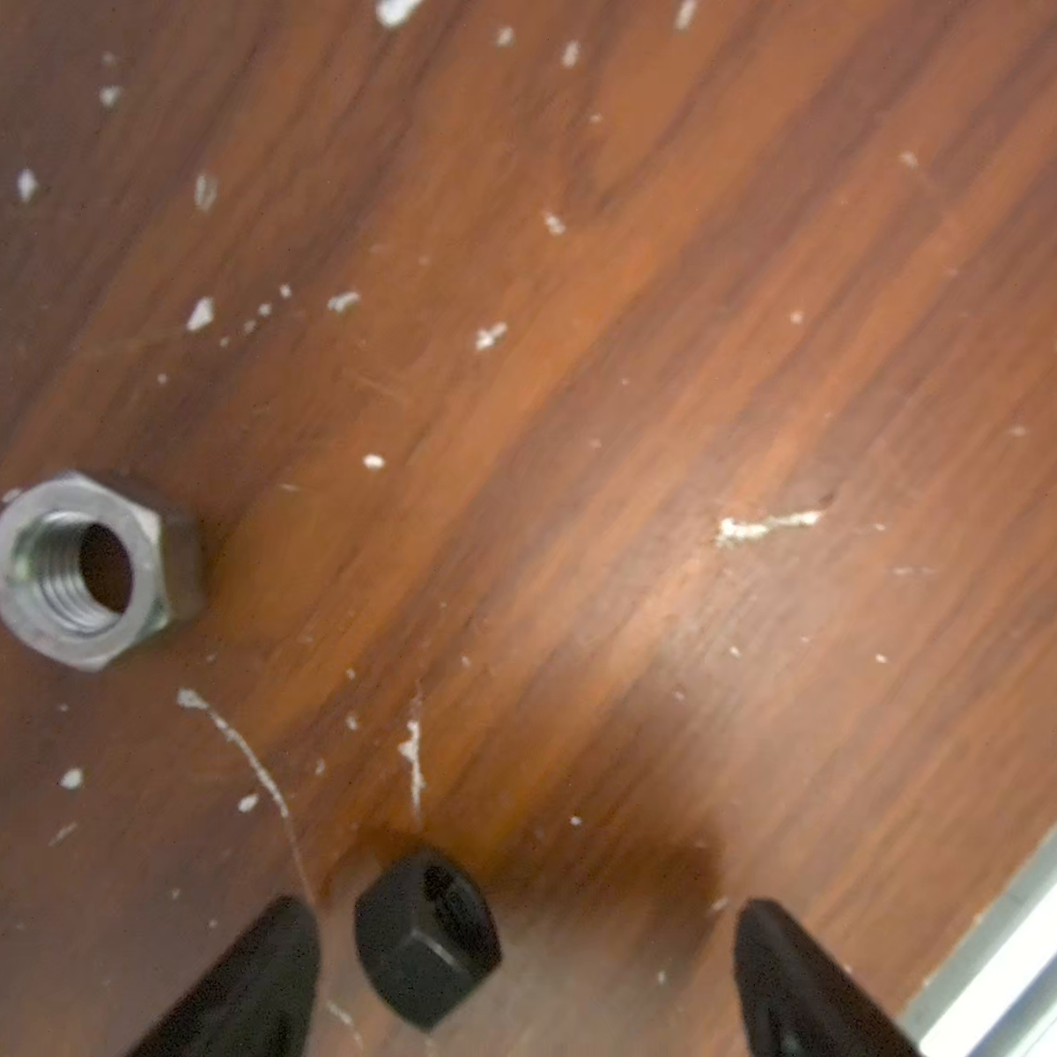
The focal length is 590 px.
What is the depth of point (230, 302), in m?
0.088
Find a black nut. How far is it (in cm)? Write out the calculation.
Location: (425, 934)
Edges: (374, 881), (473, 989)
Size in pixels = sqrt((473 - 374)^2 + (989 - 881)^2) = 147 px
True size: about 2.0 cm
Distance from the camera = focal length * true size / size in pixels = 590 * 2.0 / 147 = 8.0 cm
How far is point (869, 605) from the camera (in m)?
0.097
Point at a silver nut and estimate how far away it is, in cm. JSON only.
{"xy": [44, 592], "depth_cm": 8.3}
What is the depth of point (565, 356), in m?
0.091
